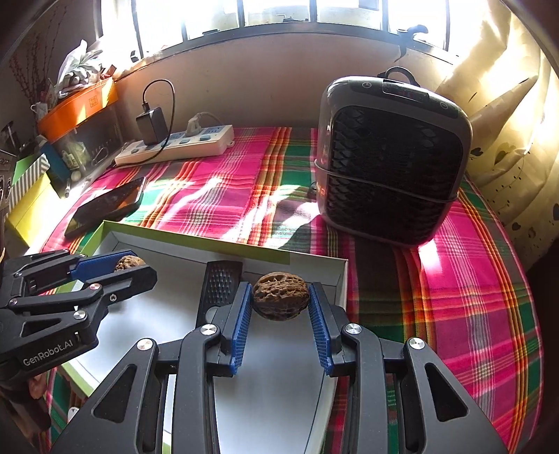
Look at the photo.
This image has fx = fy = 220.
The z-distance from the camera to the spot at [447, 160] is 10.1 centimeters.
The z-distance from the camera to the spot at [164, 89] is 37.6 centimeters.
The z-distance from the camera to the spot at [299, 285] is 11.0 centimeters.
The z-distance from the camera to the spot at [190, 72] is 34.5 centimeters.
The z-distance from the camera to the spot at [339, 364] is 6.6 centimeters.
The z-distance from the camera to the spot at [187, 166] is 29.9 centimeters.
